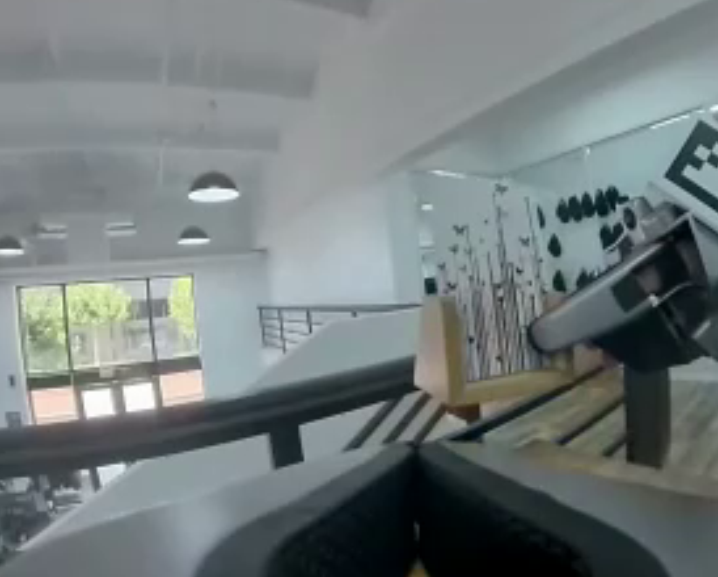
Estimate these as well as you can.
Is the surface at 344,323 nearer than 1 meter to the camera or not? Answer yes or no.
No
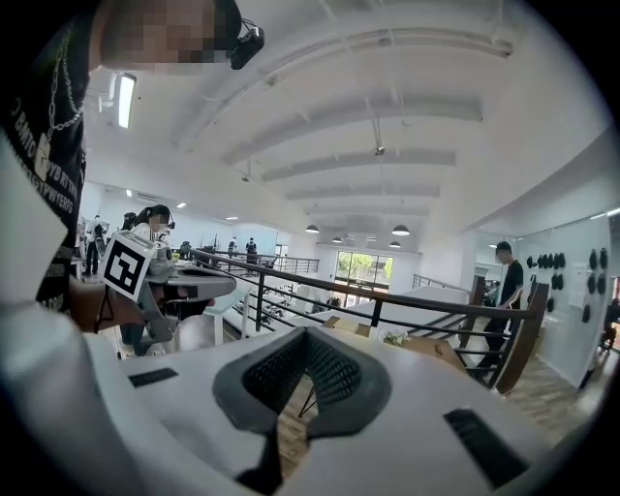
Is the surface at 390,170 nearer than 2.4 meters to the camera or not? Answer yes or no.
No
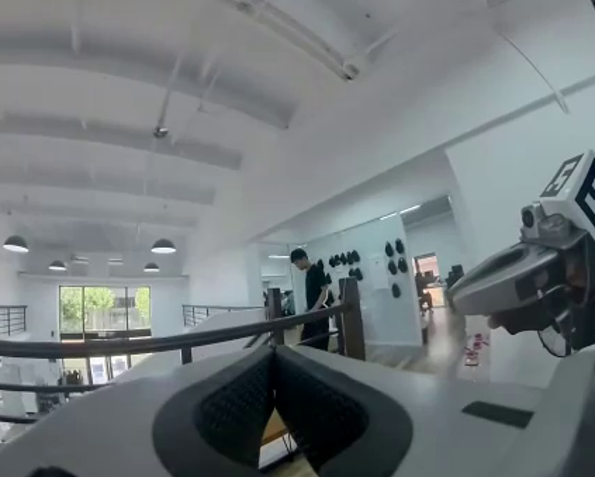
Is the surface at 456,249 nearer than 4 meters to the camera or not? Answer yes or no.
No
